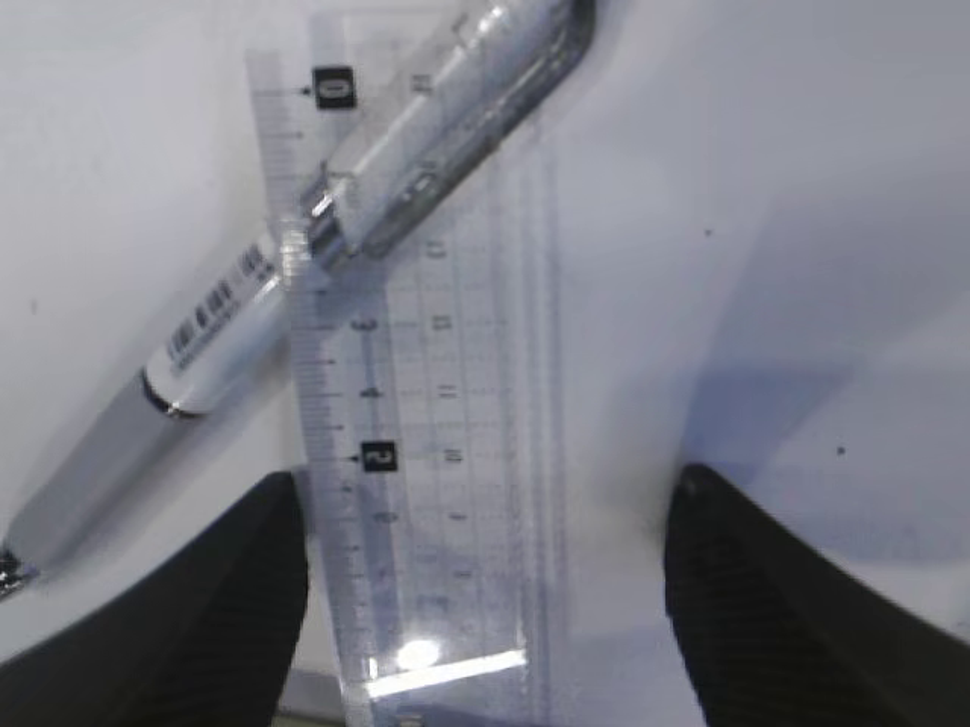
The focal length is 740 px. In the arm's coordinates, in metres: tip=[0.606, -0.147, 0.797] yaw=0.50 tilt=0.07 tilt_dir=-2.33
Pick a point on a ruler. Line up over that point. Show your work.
Ruler: at (426, 355)
Where the gripper would land: (480, 490)
Gap right in the picture ~ -0.008 m
Gap up in the picture ~ 0.026 m
Picture right, in the arm's axes = (cos(yaw), sin(yaw)) = (cos(0.50), sin(0.50)) = (0.878, 0.479)
Picture up, in the arm's axes = (-sin(yaw), cos(yaw)) = (-0.479, 0.878)
Move = gap right * picture right + gap up * picture up = -0.008 * (0.878, 0.479) + 0.026 * (-0.479, 0.878) = (-0.019, 0.019) m
New position = tip + move = (0.606, -0.147) + (-0.019, 0.019) = (0.587, -0.128) m
Distance to move = sqrt((-0.019)**2 + 0.019**2) = 0.027 m
Lined up before moving (within 0.02 m)? 0.027 >= 0.02, so no
